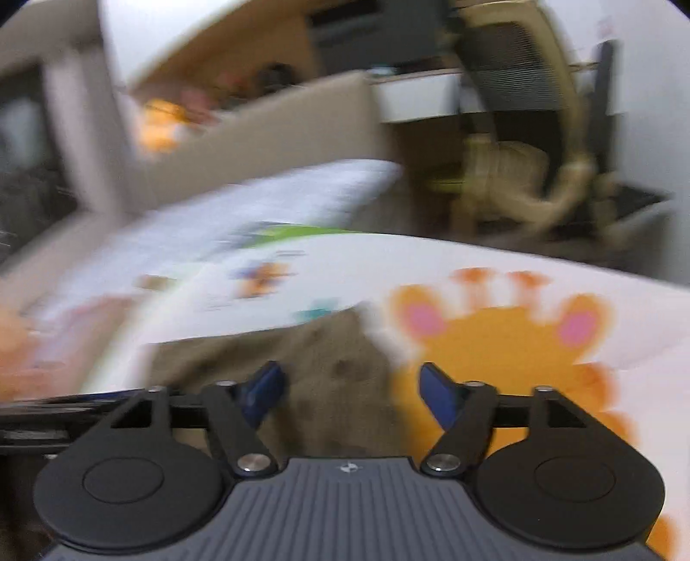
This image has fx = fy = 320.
Camera-wise, pixel (421,220) or pixel (333,265), which is closer?
Options: pixel (421,220) | pixel (333,265)
pixel (333,265)
Check if pixel (249,277) is closer to camera than pixel (336,173).
Options: Yes | No
Yes
Would you say pixel (210,156) or pixel (591,375) is farther from the camera?
Options: pixel (591,375) | pixel (210,156)
pixel (210,156)
How much distance separates the camera from pixel (369,273)?
Options: 14 centimetres | 31 centimetres
31 centimetres
How far off is pixel (369,273) from pixel (591,375)?
Options: 21 centimetres | 14 centimetres
21 centimetres
